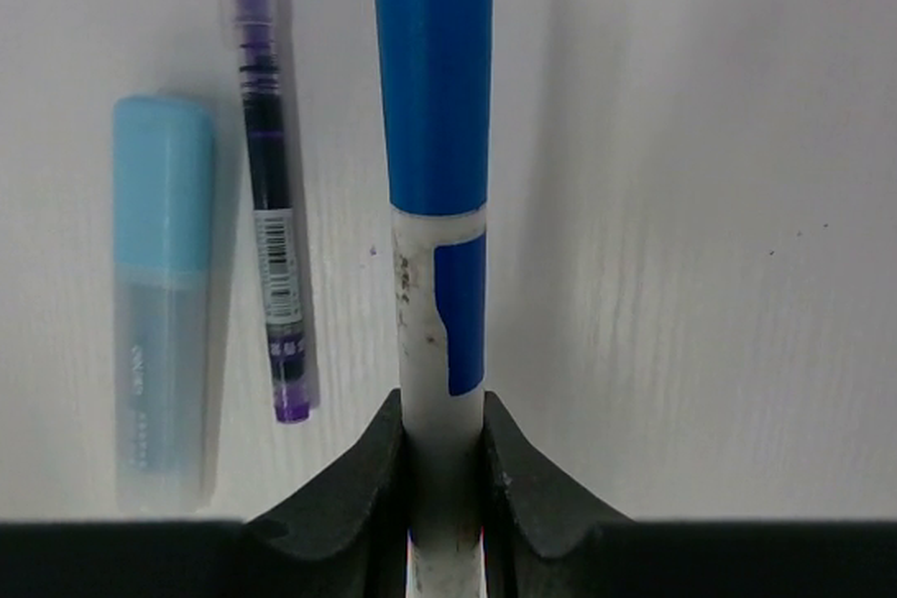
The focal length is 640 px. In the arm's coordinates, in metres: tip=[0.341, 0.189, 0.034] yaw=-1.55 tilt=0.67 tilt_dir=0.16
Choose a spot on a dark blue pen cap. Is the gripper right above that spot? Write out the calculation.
Dark blue pen cap: pixel (434, 15)
Going straight down, the gripper lands at: (443, 406)
Offset right in the picture ≈ 0.006 m
Offset up in the picture ≈ 0.071 m
Picture right, in the arm's axes = (cos(yaw), sin(yaw)) = (cos(-1.55), sin(-1.55)) = (0.021, -1.000)
Picture up, in the arm's axes = (-sin(yaw), cos(yaw)) = (1.000, 0.021)
Move = offset right · picture right + offset up · picture up = 0.006 · (0.021, -1.000) + 0.071 · (1.000, 0.021) = (0.071, -0.005) m
Target = tip + move = (0.341, 0.189) + (0.071, -0.005) = (0.412, 0.184) m
Distance to move = √(0.071² + (-0.005)²) = 0.071 m
Lined up (within 0.02 m)? 0.071 ≥ 0.02, so no
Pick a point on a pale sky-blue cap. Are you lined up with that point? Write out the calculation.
Pale sky-blue cap: pixel (161, 133)
Going straight down, the gripper lands at: (443, 406)
Offset right in the picture ≈ -0.069 m
Offset up in the picture ≈ 0.063 m
Picture right, in the arm's axes = (cos(yaw), sin(yaw)) = (cos(-1.55), sin(-1.55)) = (0.021, -1.000)
Picture up, in the arm's axes = (-sin(yaw), cos(yaw)) = (1.000, 0.021)
Move = offset right · picture right + offset up · picture up = -0.069 · (0.021, -1.000) + 0.063 · (1.000, 0.021) = (0.062, 0.070) m
Target = tip + move = (0.341, 0.189) + (0.062, 0.070) = (0.403, 0.259) m
Distance to move = √(0.062² + 0.070²) = 0.094 m
Lined up (within 0.02 m)? 0.094 ≥ 0.02, so no
